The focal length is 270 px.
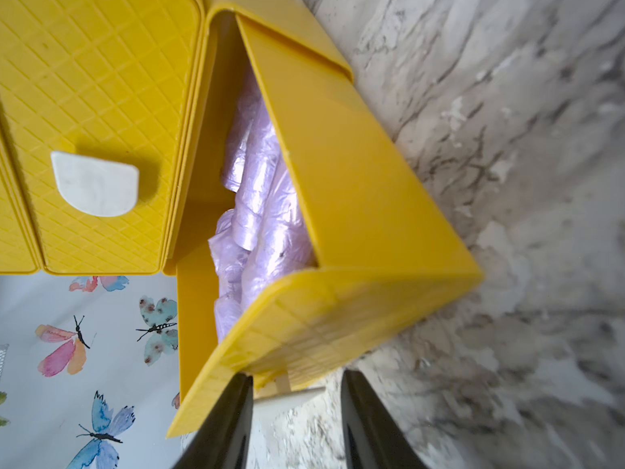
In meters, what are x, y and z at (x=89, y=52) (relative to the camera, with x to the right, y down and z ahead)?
(-0.083, -0.063, 0.094)

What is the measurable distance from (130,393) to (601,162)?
29.30 inches

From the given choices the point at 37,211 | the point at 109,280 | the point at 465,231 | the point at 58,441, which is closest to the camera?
the point at 465,231

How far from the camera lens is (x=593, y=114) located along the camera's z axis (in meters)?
0.071

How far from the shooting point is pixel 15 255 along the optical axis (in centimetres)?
14.6

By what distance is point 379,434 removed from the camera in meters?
0.064

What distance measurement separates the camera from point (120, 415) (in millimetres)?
527

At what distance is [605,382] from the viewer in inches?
2.61

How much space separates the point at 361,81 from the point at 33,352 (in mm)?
744

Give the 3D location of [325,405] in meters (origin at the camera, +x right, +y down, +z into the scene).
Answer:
(0.006, 0.084, 0.145)

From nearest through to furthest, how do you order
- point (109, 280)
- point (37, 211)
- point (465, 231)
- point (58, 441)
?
point (465, 231) → point (37, 211) → point (58, 441) → point (109, 280)

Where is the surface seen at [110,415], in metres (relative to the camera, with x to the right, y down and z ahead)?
(-0.415, 0.346, 0.520)

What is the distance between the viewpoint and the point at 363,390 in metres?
0.080

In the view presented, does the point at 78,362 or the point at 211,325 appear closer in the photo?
the point at 211,325

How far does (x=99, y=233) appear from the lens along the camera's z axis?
0.154 metres

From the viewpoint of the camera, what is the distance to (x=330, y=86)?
0.382 feet

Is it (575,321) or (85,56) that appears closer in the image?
(575,321)

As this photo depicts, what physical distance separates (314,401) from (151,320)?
0.620 meters

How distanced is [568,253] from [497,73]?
0.054 meters

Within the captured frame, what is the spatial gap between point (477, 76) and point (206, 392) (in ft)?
0.451

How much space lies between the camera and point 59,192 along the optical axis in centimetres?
12.8

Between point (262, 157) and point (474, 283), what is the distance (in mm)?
99
